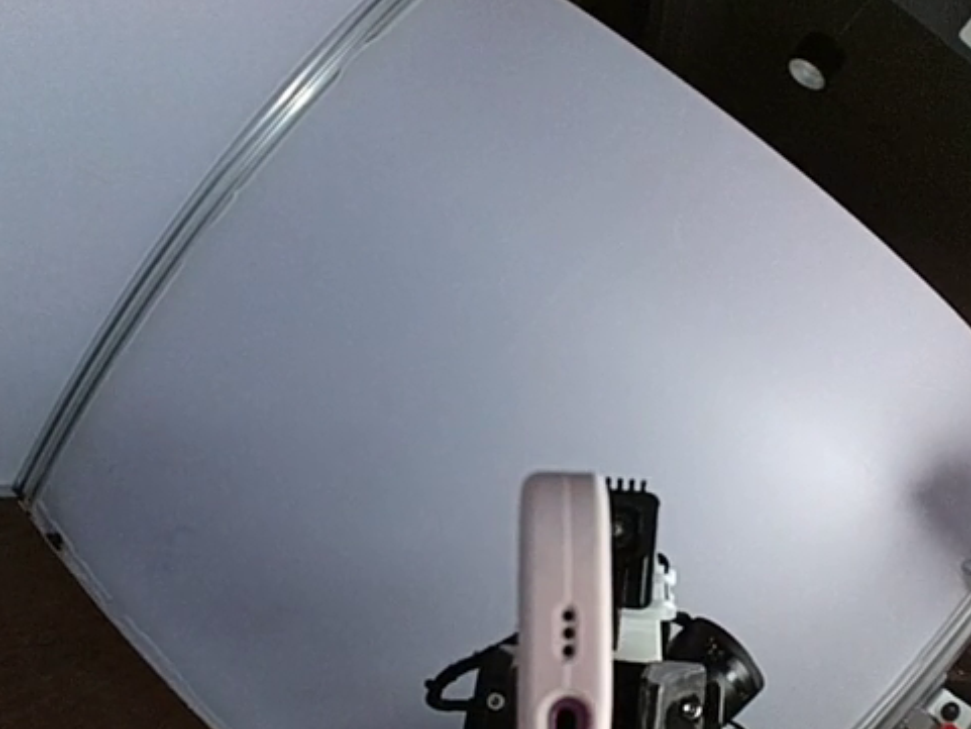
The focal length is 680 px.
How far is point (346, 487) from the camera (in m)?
0.747
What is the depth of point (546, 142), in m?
0.741
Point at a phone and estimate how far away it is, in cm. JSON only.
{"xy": [566, 588], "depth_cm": 8.0}
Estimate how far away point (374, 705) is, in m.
0.736
